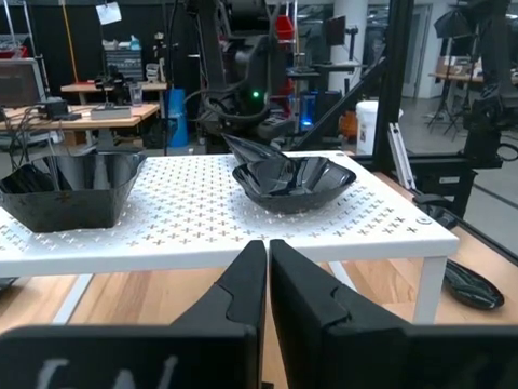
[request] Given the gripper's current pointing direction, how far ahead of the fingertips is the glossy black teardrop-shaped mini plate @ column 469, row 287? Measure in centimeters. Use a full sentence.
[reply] The forward distance from the fingertips along the tool axis to the glossy black teardrop-shaped mini plate @ column 469, row 287 is 21.3 centimeters.
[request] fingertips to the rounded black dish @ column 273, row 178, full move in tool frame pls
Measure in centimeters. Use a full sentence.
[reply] Measured from the fingertips in the gripper's frame, the rounded black dish @ column 273, row 178 lies 1.8 centimeters to the right, 2.4 centimeters down and 16.7 centimeters forward.
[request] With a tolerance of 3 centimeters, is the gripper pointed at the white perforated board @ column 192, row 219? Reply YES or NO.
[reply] NO
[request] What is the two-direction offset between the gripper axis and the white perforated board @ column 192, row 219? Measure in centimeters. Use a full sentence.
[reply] In the tool frame, pointing the fingers straight at the white perforated board @ column 192, row 219 calls for a shift of 4.2 centimeters to the left and 4.2 centimeters down.
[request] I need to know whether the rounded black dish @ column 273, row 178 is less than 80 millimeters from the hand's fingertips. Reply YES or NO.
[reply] NO
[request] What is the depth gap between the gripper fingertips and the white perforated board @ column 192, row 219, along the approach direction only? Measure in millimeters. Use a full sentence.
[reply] The forward distance from the fingertips along the tool axis to the white perforated board @ column 192, row 219 is 128 millimeters.
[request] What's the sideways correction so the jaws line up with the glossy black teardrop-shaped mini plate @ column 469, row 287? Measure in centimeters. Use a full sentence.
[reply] The TCP must translate sideways to align with the glossy black teardrop-shaped mini plate @ column 469, row 287, by 23.3 centimeters to the right.
